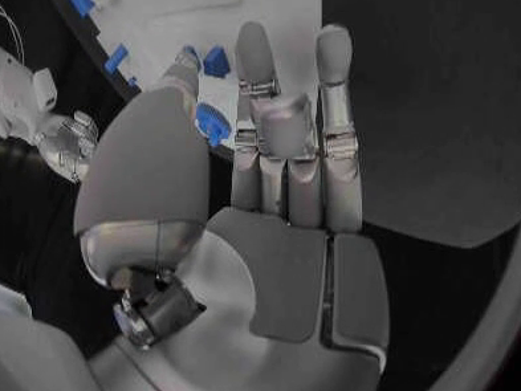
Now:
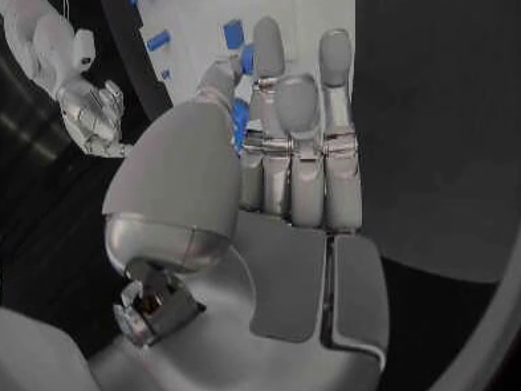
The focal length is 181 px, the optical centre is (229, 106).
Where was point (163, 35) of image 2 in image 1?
[121, 49]
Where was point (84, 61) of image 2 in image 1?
[48, 102]
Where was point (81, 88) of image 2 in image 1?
[53, 125]
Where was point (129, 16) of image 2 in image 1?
[85, 20]
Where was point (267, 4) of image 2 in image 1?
[219, 32]
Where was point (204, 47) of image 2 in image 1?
[164, 59]
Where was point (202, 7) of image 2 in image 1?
[151, 26]
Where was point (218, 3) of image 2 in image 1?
[167, 24]
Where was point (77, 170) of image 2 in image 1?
hidden
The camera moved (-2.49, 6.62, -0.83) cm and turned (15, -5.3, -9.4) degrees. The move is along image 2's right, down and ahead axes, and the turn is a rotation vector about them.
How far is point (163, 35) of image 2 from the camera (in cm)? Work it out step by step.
Match in image 1: (121, 49)
Lens distortion: too large to triangulate
Depth ≈ 26.2 cm
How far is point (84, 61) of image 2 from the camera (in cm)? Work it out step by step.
Match in image 1: (48, 102)
Lens distortion: too large to triangulate
Depth ≈ 23.4 cm
